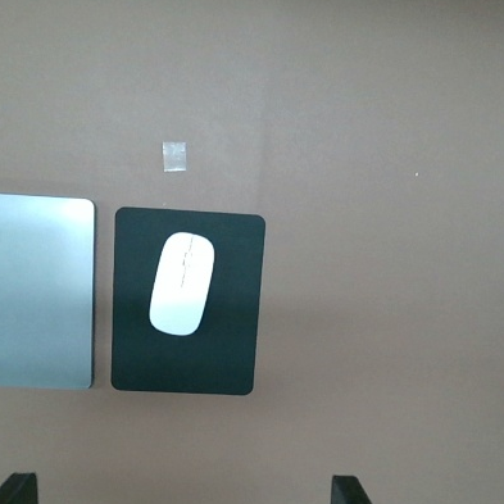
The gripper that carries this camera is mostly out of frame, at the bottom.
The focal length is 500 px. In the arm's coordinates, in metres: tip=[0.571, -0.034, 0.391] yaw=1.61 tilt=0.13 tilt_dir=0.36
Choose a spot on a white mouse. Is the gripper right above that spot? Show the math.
White mouse: pixel (185, 262)
Going straight down, the gripper lands at: (192, 285)
Error right in the picture ≈ -0.007 m
Error up in the picture ≈ 0.025 m
Picture right, in the arm's axes = (cos(yaw), sin(yaw)) = (cos(1.61), sin(1.61)) = (-0.039, 0.999)
Picture up, in the arm's axes = (-sin(yaw), cos(yaw)) = (-0.999, -0.039)
Move = error right × picture right + error up × picture up = -0.007 × (-0.039, 0.999) + 0.025 × (-0.999, -0.039) = (-0.025, -0.008) m
Target = tip + move = (0.571, -0.034) + (-0.025, -0.008) = (0.546, -0.042) m
Distance to move = √((-0.025)² + (-0.008)²) = 0.026 m
Lined up (within 0.02 m)? 0.026 ≥ 0.02, so no
